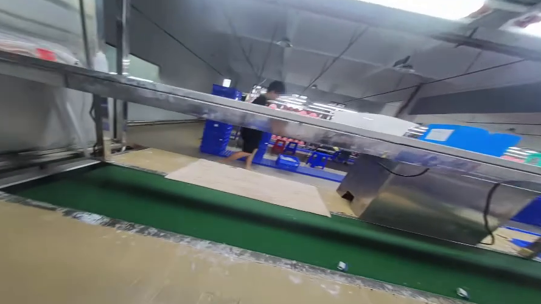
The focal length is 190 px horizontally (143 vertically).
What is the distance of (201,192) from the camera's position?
0.80 m

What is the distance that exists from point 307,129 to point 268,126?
0.08m

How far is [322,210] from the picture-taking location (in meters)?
0.91

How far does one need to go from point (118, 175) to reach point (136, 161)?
8.18 inches

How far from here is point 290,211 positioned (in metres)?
0.79

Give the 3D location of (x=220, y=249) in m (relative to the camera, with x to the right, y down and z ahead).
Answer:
(-0.140, 0.363, 0.486)

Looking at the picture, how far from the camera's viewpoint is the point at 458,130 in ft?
1.91

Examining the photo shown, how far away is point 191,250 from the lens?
455mm

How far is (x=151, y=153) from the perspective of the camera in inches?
46.71

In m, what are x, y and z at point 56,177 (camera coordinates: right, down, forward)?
(-0.849, 0.127, 0.675)

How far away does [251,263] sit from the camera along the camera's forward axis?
0.47 m

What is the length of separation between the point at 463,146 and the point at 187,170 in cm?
106.8

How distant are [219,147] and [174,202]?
2929 mm

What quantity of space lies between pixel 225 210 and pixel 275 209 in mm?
226

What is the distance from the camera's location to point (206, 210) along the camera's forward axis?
2.104 feet

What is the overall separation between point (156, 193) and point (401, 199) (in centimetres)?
113.0

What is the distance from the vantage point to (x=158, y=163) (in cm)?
102.9

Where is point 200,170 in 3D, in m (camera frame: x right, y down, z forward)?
(-0.409, 0.138, 1.076)
